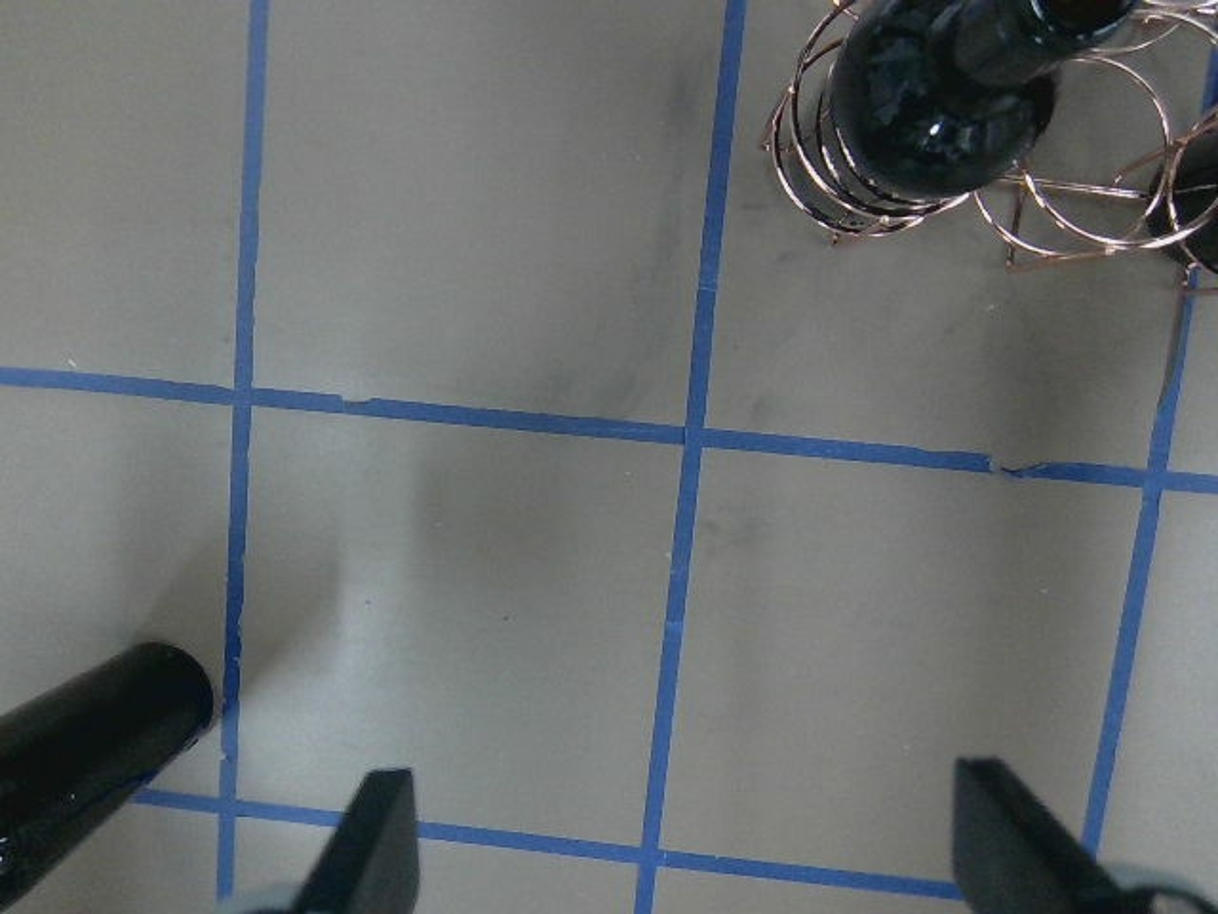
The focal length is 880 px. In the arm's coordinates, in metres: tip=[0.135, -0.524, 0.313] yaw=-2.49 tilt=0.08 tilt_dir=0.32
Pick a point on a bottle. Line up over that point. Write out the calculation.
Bottle: at (90, 741)
Where the gripper would land: (679, 526)
Error right in the image ≈ -0.269 m
Error up in the image ≈ -0.082 m
Image right, in the arm's axes = (cos(yaw), sin(yaw)) = (cos(-2.49), sin(-2.49)) = (-0.795, -0.606)
Image up, in the arm's axes = (-sin(yaw), cos(yaw)) = (0.606, -0.795)
Move = error right × image right + error up × image up = -0.269 × (-0.795, -0.606) + (-0.082) × (0.606, -0.795) = (0.164, 0.228) m
New position = tip + move = (0.135, -0.524) + (0.164, 0.228) = (0.299, -0.296) m
Distance to move = √(0.164² + 0.228²) = 0.281 m
Lined up before moving (within 0.02 m)? 0.281 ≥ 0.02, so no
